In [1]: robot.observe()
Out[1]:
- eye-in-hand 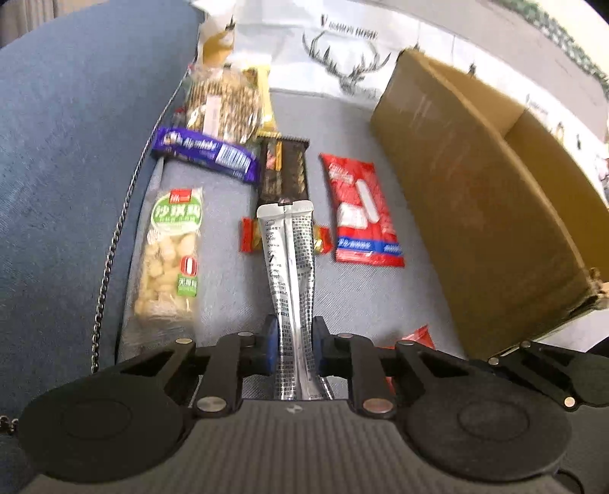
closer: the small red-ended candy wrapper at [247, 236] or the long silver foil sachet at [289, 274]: long silver foil sachet
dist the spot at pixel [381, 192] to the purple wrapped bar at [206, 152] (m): 0.18
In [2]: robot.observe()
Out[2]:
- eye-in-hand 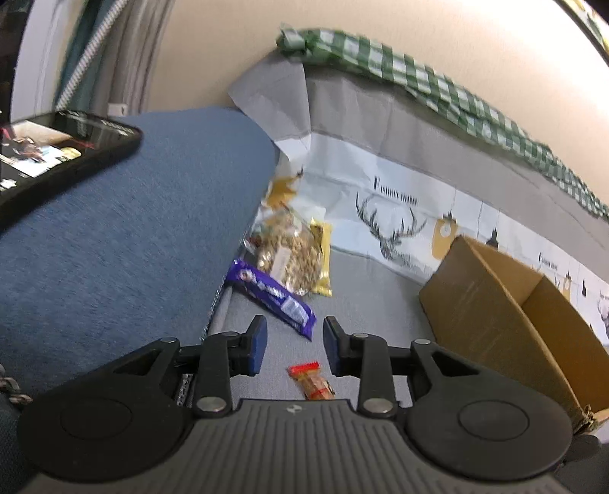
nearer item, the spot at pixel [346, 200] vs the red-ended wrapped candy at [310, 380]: red-ended wrapped candy at [310, 380]
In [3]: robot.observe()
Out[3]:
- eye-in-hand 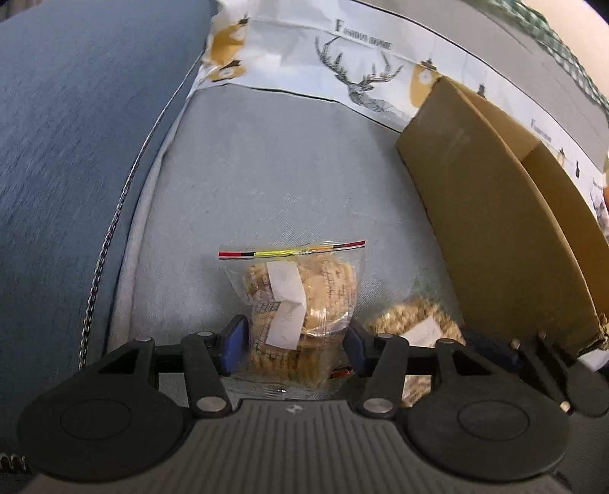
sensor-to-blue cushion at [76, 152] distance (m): 0.09
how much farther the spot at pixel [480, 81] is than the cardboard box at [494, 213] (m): 0.26
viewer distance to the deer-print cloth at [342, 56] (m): 0.43
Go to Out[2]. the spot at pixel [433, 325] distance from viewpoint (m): 0.37
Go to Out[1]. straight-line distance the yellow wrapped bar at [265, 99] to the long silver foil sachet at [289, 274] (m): 0.23
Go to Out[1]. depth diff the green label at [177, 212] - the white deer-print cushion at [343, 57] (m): -0.26
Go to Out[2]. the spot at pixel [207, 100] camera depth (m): 0.71
